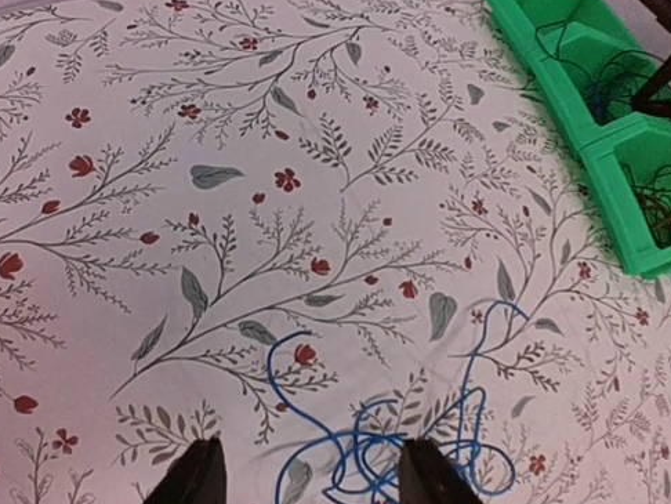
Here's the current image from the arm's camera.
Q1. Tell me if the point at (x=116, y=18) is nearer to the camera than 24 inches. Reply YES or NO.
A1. YES

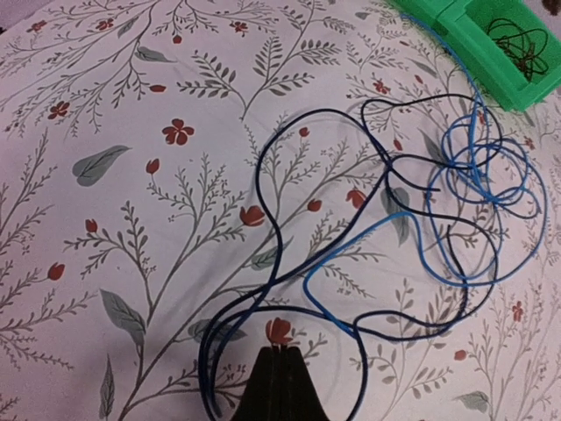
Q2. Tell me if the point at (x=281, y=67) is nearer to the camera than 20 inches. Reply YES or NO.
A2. YES

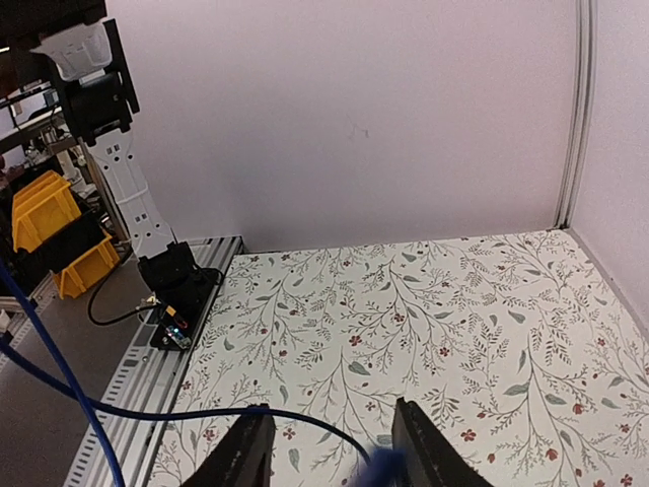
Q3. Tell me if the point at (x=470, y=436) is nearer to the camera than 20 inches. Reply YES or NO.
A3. YES

